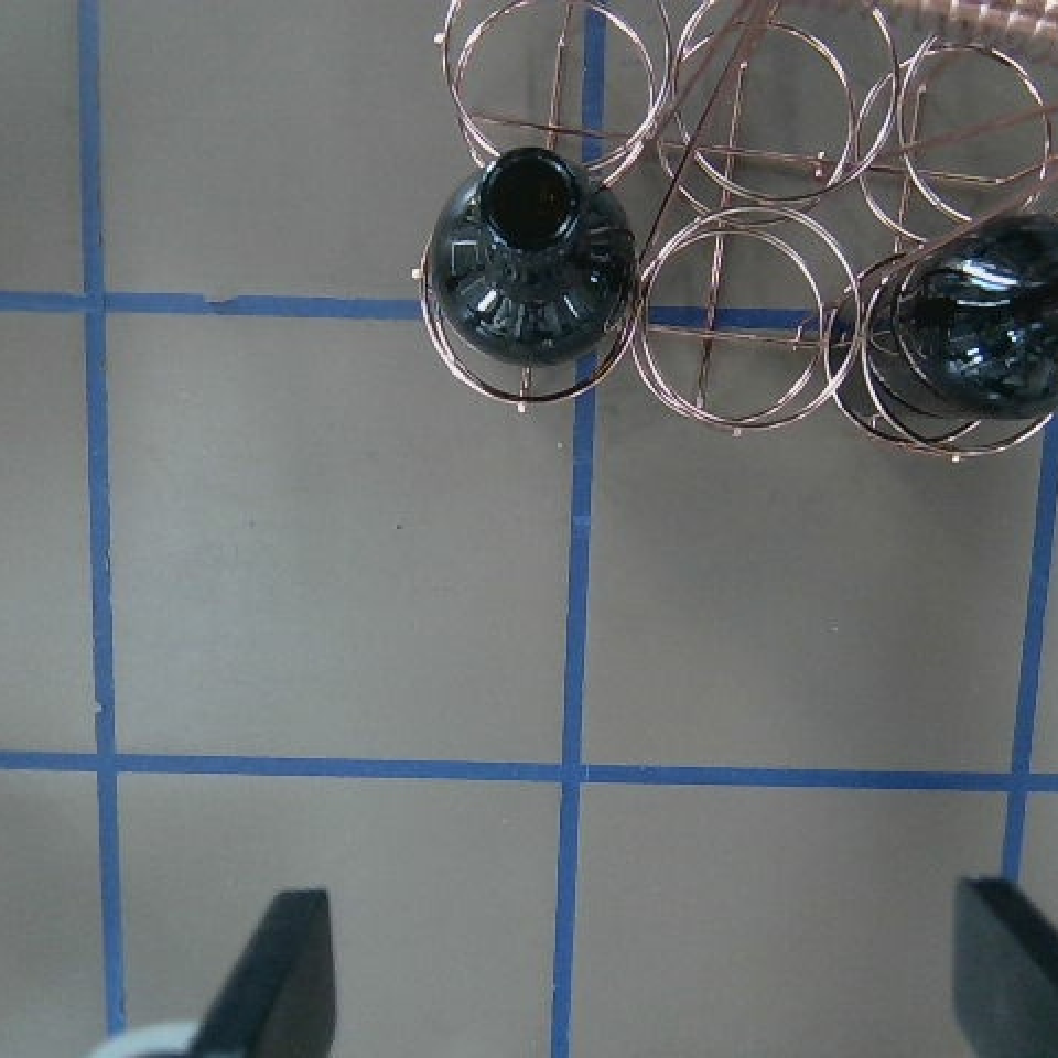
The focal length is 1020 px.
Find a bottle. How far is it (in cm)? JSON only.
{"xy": [534, 243], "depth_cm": 25.3}
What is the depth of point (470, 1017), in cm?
55.8
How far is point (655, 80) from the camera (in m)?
0.49
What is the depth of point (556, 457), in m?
0.52
